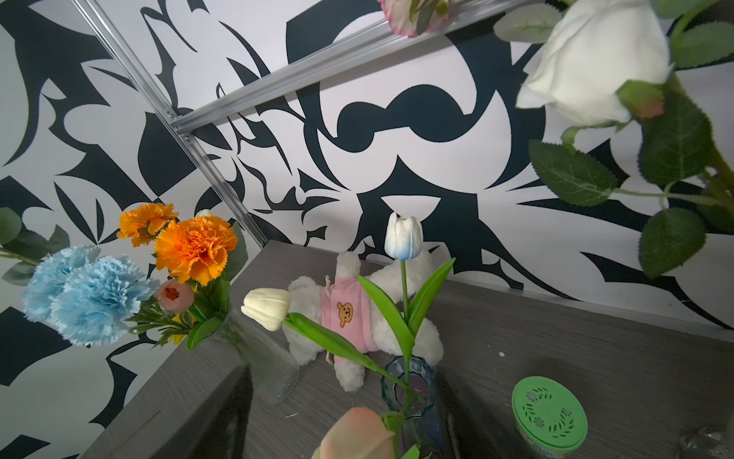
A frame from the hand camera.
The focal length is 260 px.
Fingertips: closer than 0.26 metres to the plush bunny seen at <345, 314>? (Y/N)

N.

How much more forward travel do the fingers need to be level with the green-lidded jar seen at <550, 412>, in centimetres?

11.0 centimetres.

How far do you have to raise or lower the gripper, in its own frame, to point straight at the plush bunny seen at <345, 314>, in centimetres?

Down 22.9 centimetres.

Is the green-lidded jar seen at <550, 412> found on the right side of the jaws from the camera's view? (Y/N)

Y.

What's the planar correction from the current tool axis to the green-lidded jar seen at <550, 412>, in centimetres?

Right 21.8 centimetres, down 20.8 centimetres.

